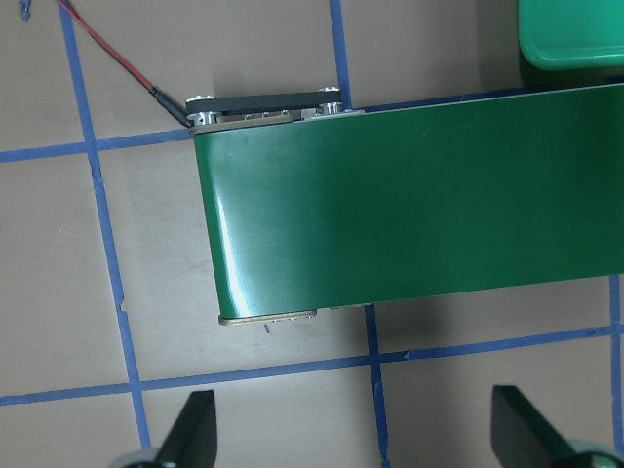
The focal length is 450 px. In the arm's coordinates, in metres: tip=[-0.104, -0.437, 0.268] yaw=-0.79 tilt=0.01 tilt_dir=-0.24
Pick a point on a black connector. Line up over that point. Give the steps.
Black connector: pixel (166, 101)
Where the gripper would land: (329, 281)
Offset right in the picture ≈ -0.142 m
Offset up in the picture ≈ 0.155 m
Picture right, in the arm's axes = (cos(yaw), sin(yaw)) = (cos(-0.79), sin(-0.79)) = (0.704, -0.710)
Picture up, in the arm's axes = (-sin(yaw), cos(yaw)) = (0.710, 0.704)
Move = offset right * picture right + offset up * picture up = -0.142 * (0.704, -0.710) + 0.155 * (0.710, 0.704) = (0.010, 0.210) m
New position = tip + move = (-0.104, -0.437) + (0.010, 0.210) = (-0.094, -0.227) m
Length of the move = sqrt(0.010^2 + 0.210^2) = 0.210 m
Already lined up (within 0.02 m)? 0.210 >= 0.02, so no
